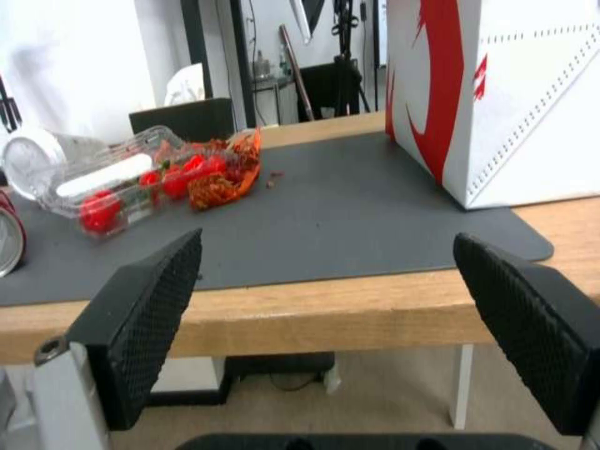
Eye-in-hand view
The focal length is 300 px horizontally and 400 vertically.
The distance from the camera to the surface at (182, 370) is 117cm.
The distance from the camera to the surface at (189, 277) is 11cm.
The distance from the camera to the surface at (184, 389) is 119cm.
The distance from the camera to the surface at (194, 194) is 34cm.
